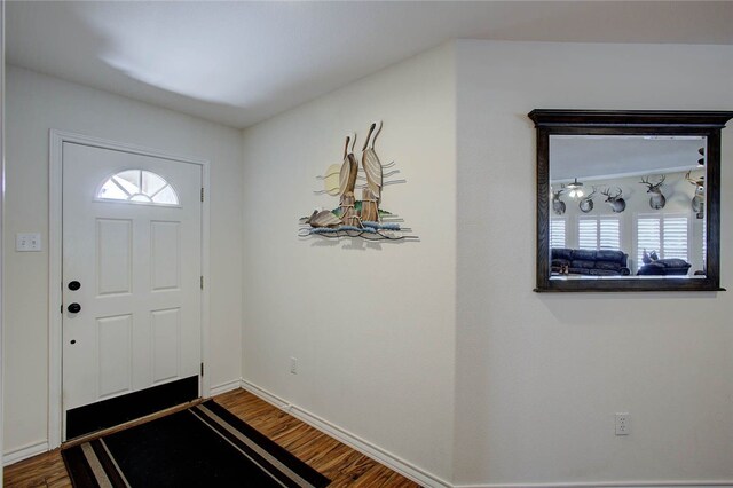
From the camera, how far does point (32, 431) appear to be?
220 cm

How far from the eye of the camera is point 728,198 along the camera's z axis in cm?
181

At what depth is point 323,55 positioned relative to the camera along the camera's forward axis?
2.01 m

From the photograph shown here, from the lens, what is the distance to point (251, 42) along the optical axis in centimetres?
189

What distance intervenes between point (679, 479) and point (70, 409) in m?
3.65

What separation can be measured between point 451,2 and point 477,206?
3.15 feet

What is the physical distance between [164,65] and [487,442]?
2845 mm

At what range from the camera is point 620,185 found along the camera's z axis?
72.6 inches

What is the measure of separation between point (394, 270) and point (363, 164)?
707 millimetres

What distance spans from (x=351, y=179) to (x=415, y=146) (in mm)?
500

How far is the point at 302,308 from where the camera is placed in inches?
106

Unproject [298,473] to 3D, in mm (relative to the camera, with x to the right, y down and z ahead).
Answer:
(-398, 1341, 2059)

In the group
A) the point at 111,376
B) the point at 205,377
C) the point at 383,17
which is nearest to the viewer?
the point at 383,17

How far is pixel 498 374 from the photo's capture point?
1883 mm

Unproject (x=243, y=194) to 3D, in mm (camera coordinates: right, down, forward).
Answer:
(-1132, -458, 3242)

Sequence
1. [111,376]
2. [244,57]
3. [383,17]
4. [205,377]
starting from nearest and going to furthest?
[383,17] → [244,57] → [111,376] → [205,377]

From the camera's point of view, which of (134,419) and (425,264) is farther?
(134,419)

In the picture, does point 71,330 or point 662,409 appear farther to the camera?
point 71,330

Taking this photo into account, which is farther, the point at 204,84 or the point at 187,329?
the point at 187,329

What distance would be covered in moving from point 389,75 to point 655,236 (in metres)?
1.70

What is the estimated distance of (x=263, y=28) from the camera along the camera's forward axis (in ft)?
5.83

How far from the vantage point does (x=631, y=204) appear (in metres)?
1.83

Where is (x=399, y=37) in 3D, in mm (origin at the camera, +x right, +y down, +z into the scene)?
(171, -1085, 1850)
